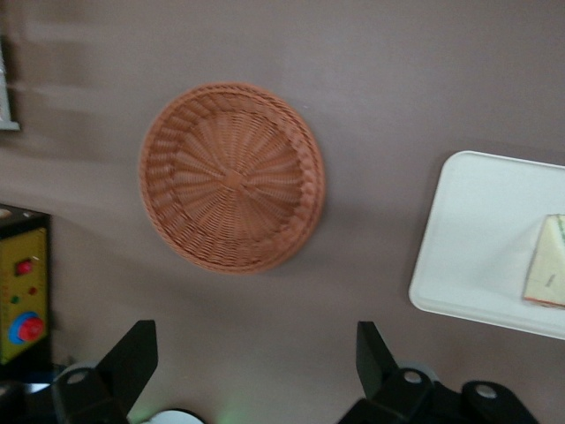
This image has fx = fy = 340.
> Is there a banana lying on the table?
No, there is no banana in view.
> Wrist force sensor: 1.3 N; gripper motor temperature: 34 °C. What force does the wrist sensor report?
The wrist sensor reports a force of 1.3 N.
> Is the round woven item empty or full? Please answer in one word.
Empty
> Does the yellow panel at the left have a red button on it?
Yes, it does.
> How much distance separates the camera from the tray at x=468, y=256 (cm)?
Approx. 54cm
